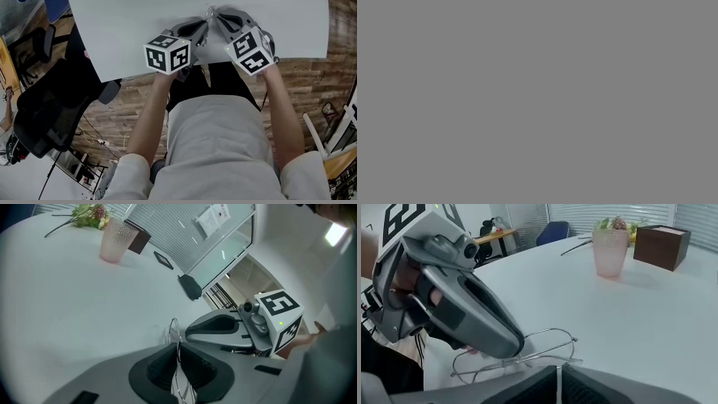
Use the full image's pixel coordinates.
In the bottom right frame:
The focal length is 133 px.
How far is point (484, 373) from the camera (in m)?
0.14
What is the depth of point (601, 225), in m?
0.49
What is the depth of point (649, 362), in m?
0.13
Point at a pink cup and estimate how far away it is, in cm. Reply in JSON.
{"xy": [610, 252], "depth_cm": 24.8}
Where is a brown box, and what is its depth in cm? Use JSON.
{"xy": [662, 247], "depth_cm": 28.6}
